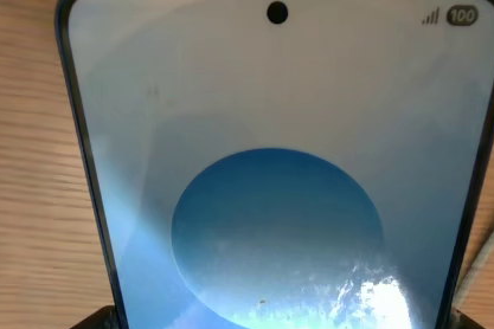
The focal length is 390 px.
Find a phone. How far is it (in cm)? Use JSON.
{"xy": [287, 103], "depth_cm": 6.5}
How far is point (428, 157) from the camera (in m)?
0.07
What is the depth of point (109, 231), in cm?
7.6
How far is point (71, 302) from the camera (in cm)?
16.0
